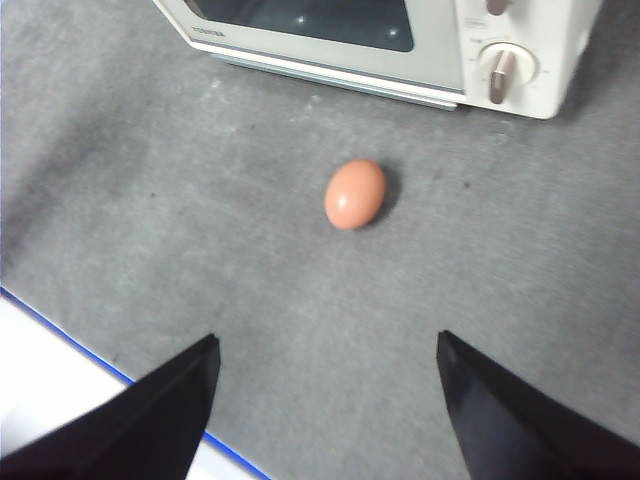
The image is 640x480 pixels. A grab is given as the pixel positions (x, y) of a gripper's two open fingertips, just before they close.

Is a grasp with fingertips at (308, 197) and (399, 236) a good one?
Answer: Yes

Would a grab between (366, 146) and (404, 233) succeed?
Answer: No

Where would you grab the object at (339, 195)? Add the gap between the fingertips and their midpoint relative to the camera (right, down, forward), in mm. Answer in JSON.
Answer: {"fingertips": [[325, 188], [396, 216]], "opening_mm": 69, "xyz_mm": [26, -30, 368]}

